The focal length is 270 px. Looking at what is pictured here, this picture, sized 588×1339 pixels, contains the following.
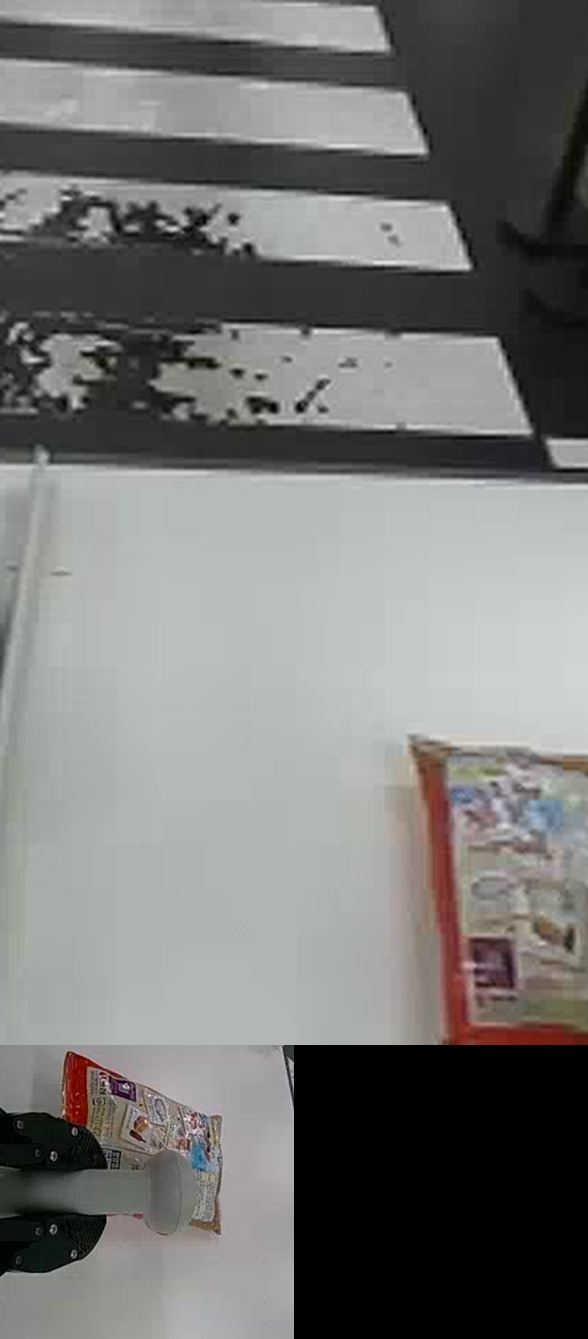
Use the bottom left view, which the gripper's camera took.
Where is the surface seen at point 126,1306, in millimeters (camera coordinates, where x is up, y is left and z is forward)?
(-121, 20, 287)

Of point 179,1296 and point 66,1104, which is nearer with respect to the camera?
point 66,1104

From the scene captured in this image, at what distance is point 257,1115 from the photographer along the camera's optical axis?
509 mm

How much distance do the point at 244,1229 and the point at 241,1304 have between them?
11.4cm

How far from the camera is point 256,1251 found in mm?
418

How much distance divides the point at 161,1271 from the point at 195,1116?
0.19 metres

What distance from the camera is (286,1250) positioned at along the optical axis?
1.519 feet

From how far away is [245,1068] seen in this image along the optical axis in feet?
1.71

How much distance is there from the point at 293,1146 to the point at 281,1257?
26.9 cm

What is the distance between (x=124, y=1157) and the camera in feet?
0.87

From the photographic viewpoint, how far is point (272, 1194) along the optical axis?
47.7cm

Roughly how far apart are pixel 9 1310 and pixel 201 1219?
0.21m

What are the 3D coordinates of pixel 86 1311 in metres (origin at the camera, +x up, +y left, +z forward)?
(-0.114, 0.056, 0.266)

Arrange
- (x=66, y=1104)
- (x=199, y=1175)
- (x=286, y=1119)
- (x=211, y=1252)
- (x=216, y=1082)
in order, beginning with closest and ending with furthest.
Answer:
(x=66, y=1104)
(x=199, y=1175)
(x=211, y=1252)
(x=216, y=1082)
(x=286, y=1119)

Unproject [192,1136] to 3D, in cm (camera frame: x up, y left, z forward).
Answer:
(6.7, -5.6, 31.6)

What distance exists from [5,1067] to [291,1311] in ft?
1.74

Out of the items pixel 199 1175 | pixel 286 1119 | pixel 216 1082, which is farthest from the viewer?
pixel 286 1119

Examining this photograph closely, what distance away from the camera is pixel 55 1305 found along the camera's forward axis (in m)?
0.25

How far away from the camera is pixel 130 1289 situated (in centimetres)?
29.3

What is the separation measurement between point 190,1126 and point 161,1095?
0.05m

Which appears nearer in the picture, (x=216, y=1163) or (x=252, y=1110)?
(x=216, y=1163)

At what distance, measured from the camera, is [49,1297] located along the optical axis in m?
0.25

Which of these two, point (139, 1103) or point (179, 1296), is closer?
point (139, 1103)
